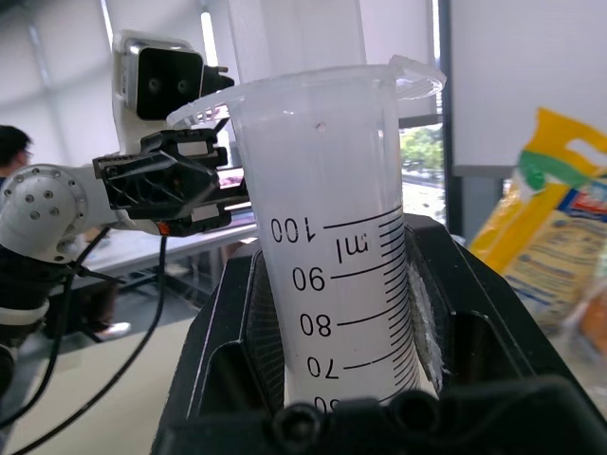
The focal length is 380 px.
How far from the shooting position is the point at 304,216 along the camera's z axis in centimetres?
7.0

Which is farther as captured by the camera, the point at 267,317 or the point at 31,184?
the point at 31,184

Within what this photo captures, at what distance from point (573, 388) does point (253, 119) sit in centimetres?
6.8

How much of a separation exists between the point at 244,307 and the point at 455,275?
0.037 meters

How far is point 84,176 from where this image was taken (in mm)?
263

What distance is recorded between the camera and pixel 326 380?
79mm

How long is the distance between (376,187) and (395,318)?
0.028m

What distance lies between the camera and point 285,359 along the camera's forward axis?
82 millimetres

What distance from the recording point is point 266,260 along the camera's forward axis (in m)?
0.079

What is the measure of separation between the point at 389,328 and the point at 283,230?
3.0 centimetres

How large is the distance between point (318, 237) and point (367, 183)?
0.014m

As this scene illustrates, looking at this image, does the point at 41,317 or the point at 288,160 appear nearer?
the point at 288,160

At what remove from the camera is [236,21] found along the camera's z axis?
0.073m

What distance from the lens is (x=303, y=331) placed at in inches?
3.03

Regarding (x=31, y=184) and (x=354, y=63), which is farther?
(x=31, y=184)

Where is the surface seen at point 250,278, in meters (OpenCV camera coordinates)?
(-0.009, 0.010, 0.074)

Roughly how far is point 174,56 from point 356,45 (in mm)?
187

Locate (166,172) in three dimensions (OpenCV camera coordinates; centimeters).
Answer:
(-6.2, -2.5, 17.5)

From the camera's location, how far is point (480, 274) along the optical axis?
0.214 feet

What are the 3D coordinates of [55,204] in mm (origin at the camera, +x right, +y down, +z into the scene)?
(-165, -15, 253)

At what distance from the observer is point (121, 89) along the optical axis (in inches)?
8.80
